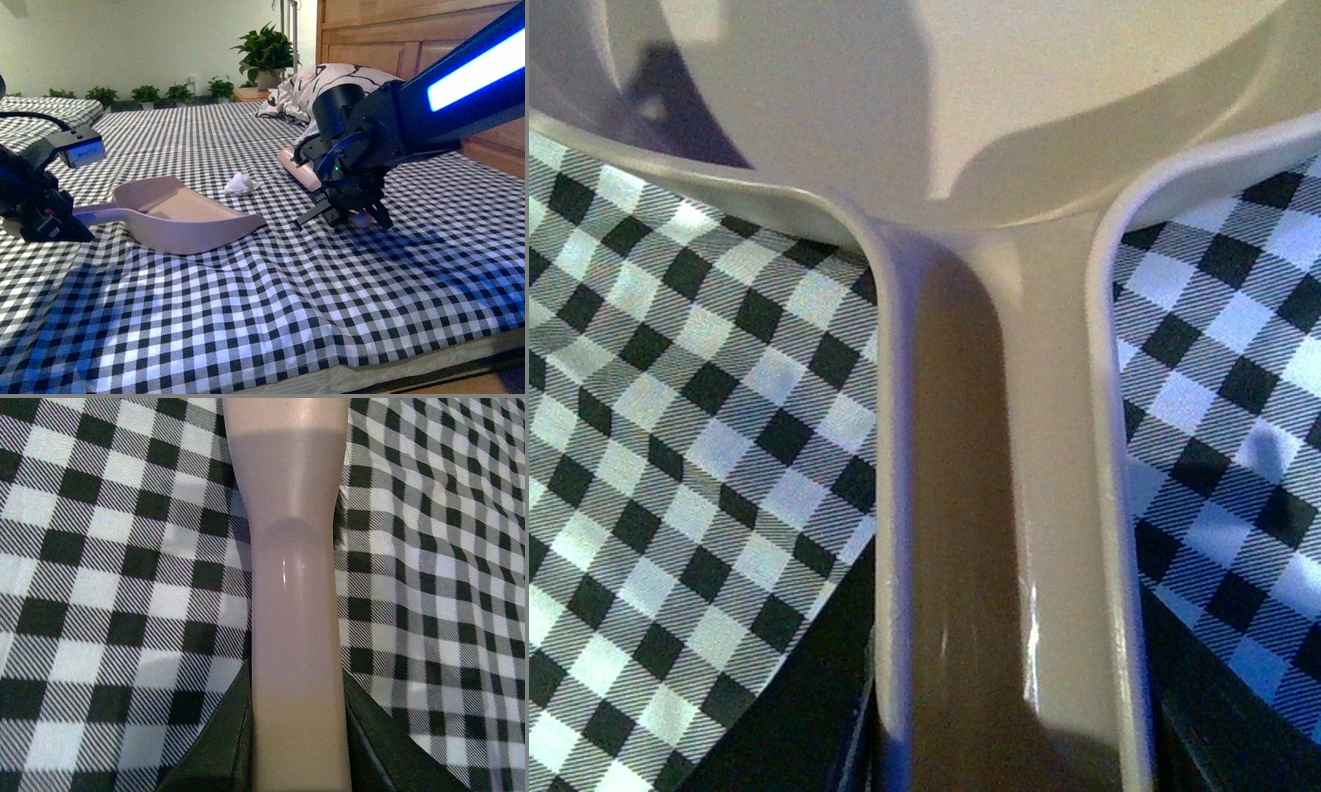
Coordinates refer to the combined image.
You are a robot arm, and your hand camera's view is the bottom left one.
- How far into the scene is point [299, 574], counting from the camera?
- roughly 0.085 m
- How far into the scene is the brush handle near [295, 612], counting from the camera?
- roughly 0.082 m
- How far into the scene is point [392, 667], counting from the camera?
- roughly 0.140 m
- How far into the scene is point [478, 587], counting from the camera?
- roughly 0.177 m
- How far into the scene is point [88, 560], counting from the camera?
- roughly 0.106 m
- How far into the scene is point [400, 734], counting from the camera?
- roughly 0.070 m
